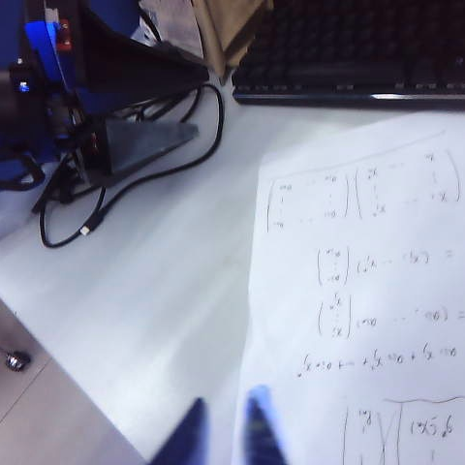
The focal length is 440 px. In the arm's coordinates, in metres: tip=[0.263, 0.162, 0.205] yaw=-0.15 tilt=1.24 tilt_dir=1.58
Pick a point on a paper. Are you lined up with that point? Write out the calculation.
Paper: pixel (409, 343)
Where the gripper would land if lowered vertically: below the image
Gap right in the image ≈ 0.022 m
Gap up in the image ≈ 0.084 m
Image right, in the arm's axes = (cos(yaw), sin(yaw)) = (cos(-0.15), sin(-0.15)) = (0.989, -0.149)
Image up, in the arm's axes = (-sin(yaw), cos(yaw)) = (0.149, 0.989)
Move = gap right · image right + gap up · image up = 0.022 · (0.989, -0.149) + 0.084 · (0.149, 0.989) = (0.034, 0.080) m
Goal = tip + move = (0.263, 0.162) + (0.034, 0.080) = (0.297, 0.242) m
Length of the move = √(0.034² + 0.080²) = 0.087 m
Lined up (within 0.02 m)? 0.087 ≥ 0.02, so no
